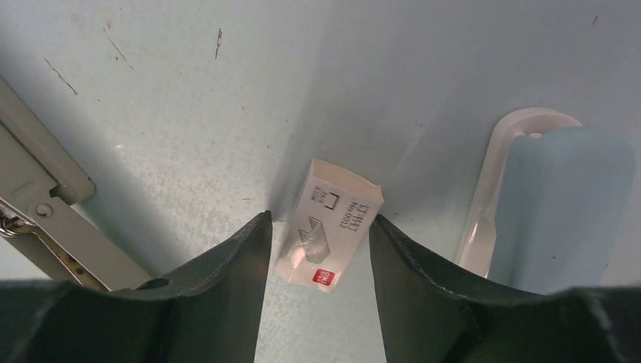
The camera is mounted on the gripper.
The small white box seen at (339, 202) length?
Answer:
approximately 5.5 centimeters
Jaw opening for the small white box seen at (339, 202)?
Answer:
approximately 3.0 centimeters
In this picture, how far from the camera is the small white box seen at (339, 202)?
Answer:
approximately 12.6 centimeters
